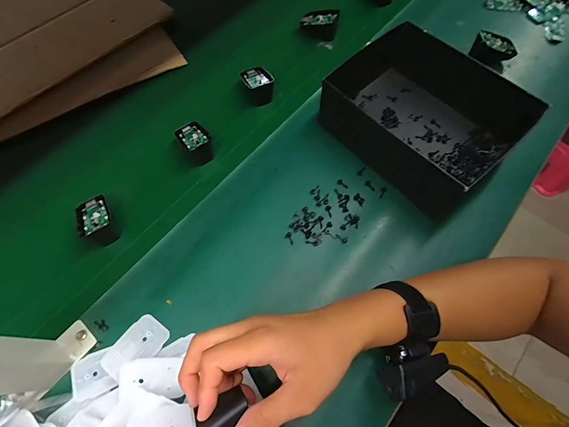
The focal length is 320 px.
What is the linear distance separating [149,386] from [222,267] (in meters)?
0.149

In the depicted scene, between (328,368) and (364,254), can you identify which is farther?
(364,254)

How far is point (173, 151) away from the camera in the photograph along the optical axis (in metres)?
0.505

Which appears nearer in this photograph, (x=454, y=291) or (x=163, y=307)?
(x=454, y=291)

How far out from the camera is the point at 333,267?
403 mm

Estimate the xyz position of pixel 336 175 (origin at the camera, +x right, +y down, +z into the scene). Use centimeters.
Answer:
(7.6, -5.5, 46.3)

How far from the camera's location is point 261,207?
0.439 metres

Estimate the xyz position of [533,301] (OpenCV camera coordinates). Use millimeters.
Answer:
(236, 83, 301)

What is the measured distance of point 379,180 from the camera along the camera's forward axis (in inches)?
17.82

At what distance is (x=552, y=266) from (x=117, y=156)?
582mm

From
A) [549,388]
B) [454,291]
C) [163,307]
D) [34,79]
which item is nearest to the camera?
[454,291]

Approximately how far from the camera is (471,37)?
0.585 metres

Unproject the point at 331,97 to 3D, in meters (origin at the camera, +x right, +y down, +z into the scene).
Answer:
(0.064, -0.158, 0.434)

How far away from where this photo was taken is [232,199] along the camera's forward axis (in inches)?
17.34

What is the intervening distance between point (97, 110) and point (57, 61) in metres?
0.151

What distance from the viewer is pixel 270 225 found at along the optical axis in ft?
1.409

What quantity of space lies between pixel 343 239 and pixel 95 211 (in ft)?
1.097

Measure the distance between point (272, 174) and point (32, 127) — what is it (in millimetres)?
410

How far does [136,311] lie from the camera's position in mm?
389

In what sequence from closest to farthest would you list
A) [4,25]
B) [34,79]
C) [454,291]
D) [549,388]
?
[454,291] → [34,79] → [4,25] → [549,388]

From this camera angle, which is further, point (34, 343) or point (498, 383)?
point (498, 383)

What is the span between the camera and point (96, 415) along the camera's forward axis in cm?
32.9

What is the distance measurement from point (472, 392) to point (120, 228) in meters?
1.147
